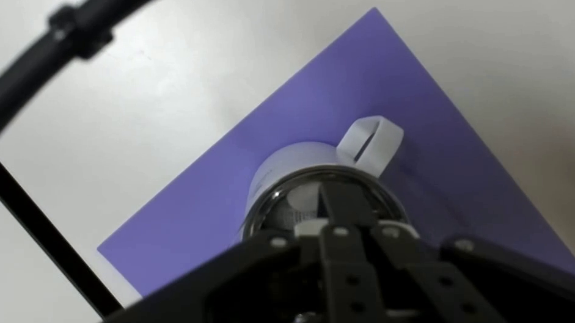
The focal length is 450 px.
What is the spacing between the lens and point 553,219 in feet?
1.068

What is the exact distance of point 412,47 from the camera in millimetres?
302

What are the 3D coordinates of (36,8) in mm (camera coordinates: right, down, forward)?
(-166, -102, 289)

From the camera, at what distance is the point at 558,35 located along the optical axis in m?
0.305

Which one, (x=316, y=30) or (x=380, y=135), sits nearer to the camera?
(x=380, y=135)

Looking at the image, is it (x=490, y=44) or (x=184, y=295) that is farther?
(x=490, y=44)

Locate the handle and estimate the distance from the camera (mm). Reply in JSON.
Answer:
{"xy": [374, 142], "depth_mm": 232}

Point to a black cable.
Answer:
[8, 87]

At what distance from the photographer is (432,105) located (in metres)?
0.308

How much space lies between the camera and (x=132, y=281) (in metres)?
0.323

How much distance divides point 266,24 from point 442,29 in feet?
0.379

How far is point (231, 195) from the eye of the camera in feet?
1.031

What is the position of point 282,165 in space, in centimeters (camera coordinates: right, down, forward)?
(-0.3, 0.2, 25.3)

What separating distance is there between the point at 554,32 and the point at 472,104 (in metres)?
0.068

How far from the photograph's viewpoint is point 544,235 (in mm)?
327

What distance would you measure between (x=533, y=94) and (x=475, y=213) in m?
0.089

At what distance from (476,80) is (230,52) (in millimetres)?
165

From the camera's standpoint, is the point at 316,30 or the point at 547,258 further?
the point at 547,258

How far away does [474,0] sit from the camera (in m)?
0.299
